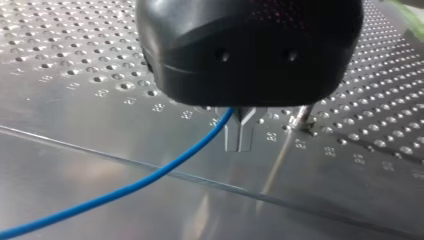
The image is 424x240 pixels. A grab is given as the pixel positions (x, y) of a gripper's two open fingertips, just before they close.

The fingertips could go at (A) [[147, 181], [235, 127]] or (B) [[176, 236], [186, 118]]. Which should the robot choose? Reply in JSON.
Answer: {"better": "A", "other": "slips"}

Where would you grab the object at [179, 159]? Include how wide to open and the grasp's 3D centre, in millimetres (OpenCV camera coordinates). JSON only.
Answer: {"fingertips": [[155, 184], [230, 126]], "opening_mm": 68, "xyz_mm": [-10, 12, 171]}

